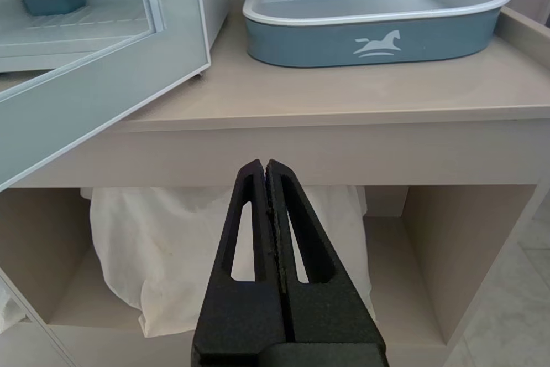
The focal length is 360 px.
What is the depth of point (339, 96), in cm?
40.1
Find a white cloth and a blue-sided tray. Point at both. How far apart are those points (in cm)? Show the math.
White cloth: pixel (190, 258), depth ≈ 68.1 cm
Blue-sided tray: pixel (371, 24), depth ≈ 42.5 cm
Offset across the image ≈ 41.0 cm
Depth offset = 68.1 - 42.5 = 25.6 cm
Distance = sqrt(offset across the image^2 + depth offset^2) = sqrt(41.0^2 + 25.6^2) = 48.3 cm
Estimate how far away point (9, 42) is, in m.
0.51
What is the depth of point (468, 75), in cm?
41.0
